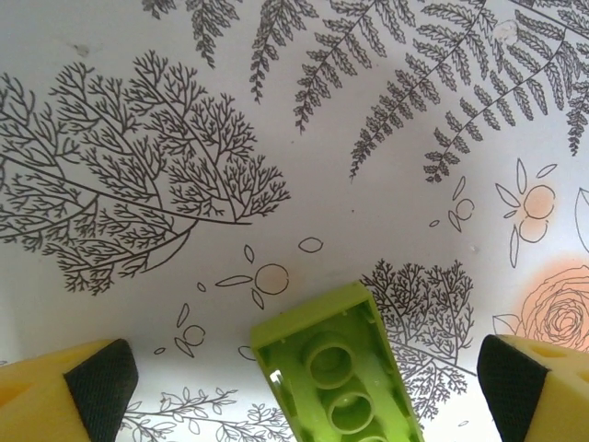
Input: Need depth of the spot at pixel [427, 180] from the camera. Tell me briefly.
Output: Roughly 9.8 centimeters from the viewpoint.
Input: Is the camera more than 5 centimeters away from the spot at pixel [225, 87]?
Output: yes
Input: The spot at pixel [155, 311] and the spot at pixel [569, 272]: distance? Tell me briefly.
Output: Just about 12.6 centimeters.
